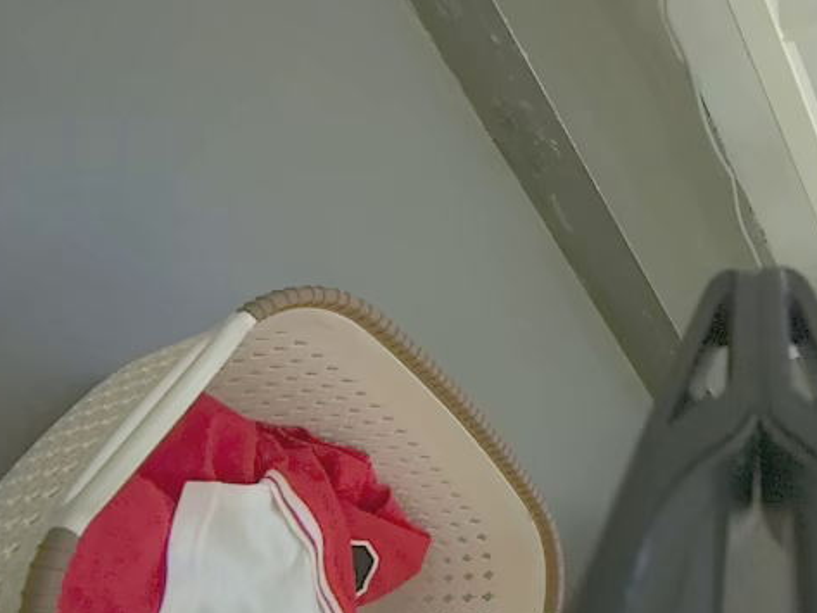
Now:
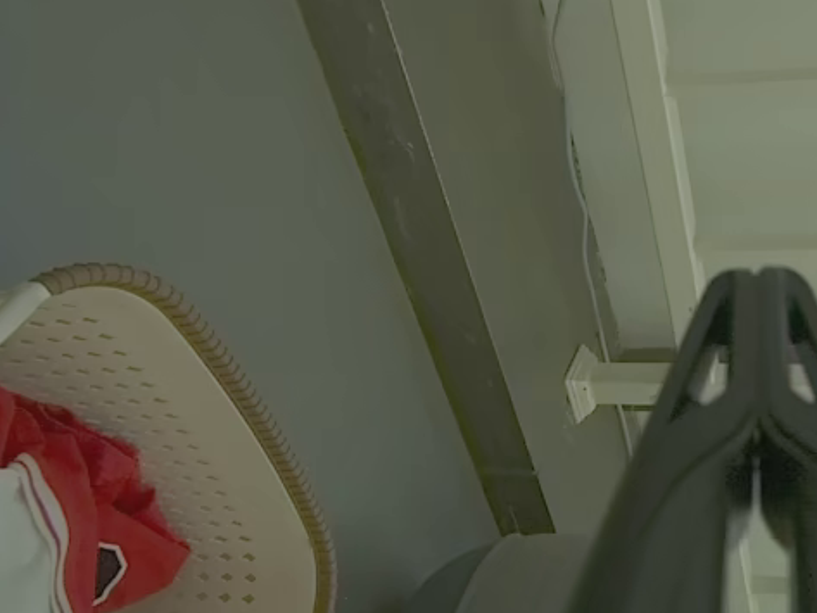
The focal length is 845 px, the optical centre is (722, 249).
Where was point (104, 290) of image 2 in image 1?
[304, 311]
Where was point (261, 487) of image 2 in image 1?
[477, 473]
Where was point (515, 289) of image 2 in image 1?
[677, 260]
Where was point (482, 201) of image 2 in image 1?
[629, 181]
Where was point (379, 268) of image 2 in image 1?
[547, 263]
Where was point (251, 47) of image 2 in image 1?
[392, 79]
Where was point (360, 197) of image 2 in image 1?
[517, 200]
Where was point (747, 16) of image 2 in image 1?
out of view
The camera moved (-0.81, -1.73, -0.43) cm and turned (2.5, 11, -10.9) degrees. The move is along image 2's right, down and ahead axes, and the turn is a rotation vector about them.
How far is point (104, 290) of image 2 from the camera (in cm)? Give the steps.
Match in image 1: (304, 311)
Lens distortion: too large to triangulate
Estimated depth ≈ 36.6 cm
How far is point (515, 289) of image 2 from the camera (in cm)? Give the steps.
Match in image 1: (677, 260)
Lens distortion: small
Without the rotation = (677, 260) rotated by (-2.5, -11, 10.9) degrees = (506, 273)
Shift in y = 273 - 289 = -16 px
Pixels from centre = 273 - 249 = 24 px
Depth = (focal length * move down - pixels from centre * move ahead) / shift = (845 * (-1.73) - 24 * (-0.43)) / (-16) = (-1461.85 - (-10.32)) / (-16) = -1451.53 / (-16) = 90.7 cm
